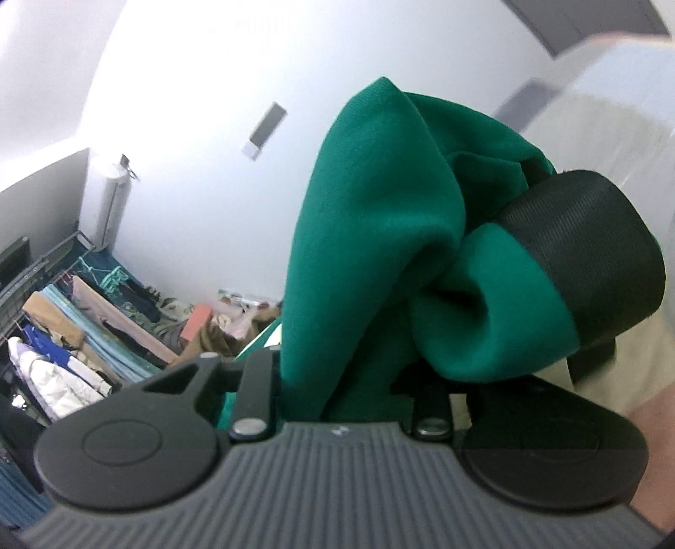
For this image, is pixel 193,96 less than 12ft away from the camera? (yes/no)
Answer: Yes
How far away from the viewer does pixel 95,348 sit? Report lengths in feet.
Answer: Close to 4.3ft.
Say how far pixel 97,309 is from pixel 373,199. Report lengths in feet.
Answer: Just about 6.8ft.
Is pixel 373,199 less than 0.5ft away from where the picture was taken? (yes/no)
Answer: Yes
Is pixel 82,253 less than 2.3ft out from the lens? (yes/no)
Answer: No
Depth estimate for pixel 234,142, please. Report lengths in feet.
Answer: It's about 5.2ft away.
